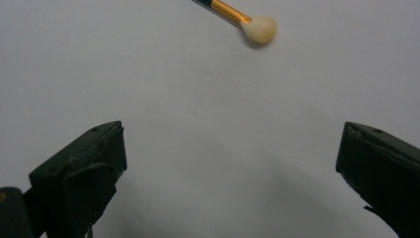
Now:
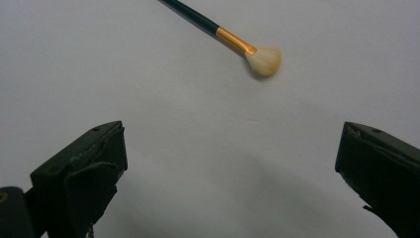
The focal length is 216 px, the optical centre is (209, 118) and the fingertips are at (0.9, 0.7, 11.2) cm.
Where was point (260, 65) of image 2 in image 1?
[255, 34]
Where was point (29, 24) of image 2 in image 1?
out of view
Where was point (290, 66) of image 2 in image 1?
[286, 36]
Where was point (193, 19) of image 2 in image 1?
out of view
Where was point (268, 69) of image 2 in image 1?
[264, 37]
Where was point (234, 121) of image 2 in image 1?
[231, 88]
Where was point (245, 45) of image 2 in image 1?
[240, 15]
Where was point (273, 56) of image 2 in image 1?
[269, 24]
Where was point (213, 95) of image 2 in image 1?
[209, 64]
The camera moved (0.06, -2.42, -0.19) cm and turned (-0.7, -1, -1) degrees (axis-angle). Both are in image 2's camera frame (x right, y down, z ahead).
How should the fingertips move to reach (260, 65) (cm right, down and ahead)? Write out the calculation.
Same point in image 1: (255, 34)
Lens distortion: small
Corrected for the turn = (255, 34) rotated by (0.7, 1, 1) degrees = (261, 31)
Disparity in y = 31 - 65 = -34 px
Pixels from centre = 31 - 118 = -87 px
Depth = (focal length * move down - pixels from centre * move ahead) / disparity = (216 * (-2.42) - (-87) * (-0.19)) / (-34) = (-522.72 - 16.53) / (-34) = -539.25 / (-34) = 15.9 cm
Right of the camera = (x - centre x) * depth / focal length = (260 - 209) * 15.9 / 216 = 3.8 cm
Down from the camera = (y - centre y) * depth / focal length = (65 - 118) * 15.9 / 216 = -3.9 cm
Offset = (right, down, depth) - fingertips = (3.8, -3.9, 15.9) - (0.9, 0.7, 11.2) = (2.9, -4.6, 4.7) cm
Between the fingers? no
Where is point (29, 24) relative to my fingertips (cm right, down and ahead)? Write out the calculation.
Same point in image 1: out of view, so can't triangulate
Estimated depth ≈ 19.1 cm
Right of the camera ≈ -16.1 cm
Down from the camera ≈ -8.4 cm
Offset = (right, down, depth) - fingertips = (-16.1, -8.4, 19.1) - (0.9, 0.7, 11.2) = (-17.0, -9.1, 7.9) cm
Between the fingers? no
